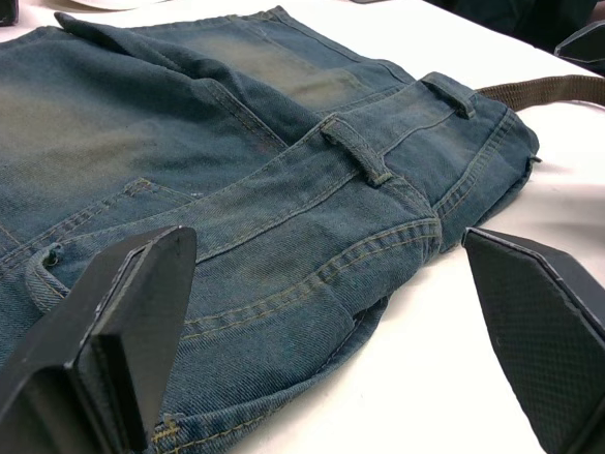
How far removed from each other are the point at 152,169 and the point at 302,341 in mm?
154

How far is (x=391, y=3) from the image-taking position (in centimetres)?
68.9

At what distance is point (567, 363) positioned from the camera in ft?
0.22

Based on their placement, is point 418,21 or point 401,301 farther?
point 418,21

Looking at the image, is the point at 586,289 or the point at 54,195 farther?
the point at 54,195

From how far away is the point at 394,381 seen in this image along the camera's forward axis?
18.7 centimetres

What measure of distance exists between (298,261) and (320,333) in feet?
0.15

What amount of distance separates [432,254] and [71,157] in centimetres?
23.2

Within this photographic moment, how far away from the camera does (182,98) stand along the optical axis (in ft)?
1.01

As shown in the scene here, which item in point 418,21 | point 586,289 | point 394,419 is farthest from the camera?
point 418,21

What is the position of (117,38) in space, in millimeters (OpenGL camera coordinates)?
(-151, 153, -329)

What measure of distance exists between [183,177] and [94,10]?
31.5 cm

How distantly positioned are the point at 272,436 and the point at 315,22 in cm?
53.4

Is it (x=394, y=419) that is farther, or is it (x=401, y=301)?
(x=401, y=301)

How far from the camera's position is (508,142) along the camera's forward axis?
345 mm

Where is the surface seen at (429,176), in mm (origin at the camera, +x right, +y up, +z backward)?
(88, 35, -281)

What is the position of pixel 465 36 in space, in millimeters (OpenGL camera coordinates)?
(248, 289, -610)

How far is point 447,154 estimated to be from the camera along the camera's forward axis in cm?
30.9

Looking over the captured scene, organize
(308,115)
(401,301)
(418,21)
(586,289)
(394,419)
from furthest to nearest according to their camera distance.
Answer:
(418,21) → (308,115) → (401,301) → (394,419) → (586,289)

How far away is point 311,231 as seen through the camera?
0.23m

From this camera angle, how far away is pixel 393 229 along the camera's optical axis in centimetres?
23.3

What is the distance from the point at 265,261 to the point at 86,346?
15.6 centimetres

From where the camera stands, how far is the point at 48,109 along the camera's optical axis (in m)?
0.29
